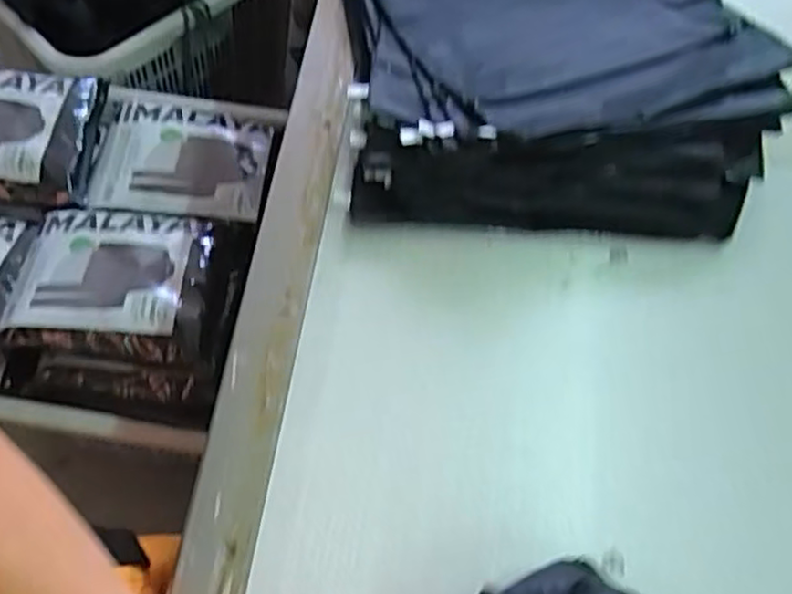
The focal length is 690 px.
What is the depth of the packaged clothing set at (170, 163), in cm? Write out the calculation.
Endpoints: (96, 149), (268, 175)
Actual span ≈ 27.0 cm
Span in pixels = √((268 − 96)² + (175 − 149)²) = 174 px
Depth = focal length × actual span ÷ span in pixels = 690 × 27.0 ÷ 174 = 107.1 cm
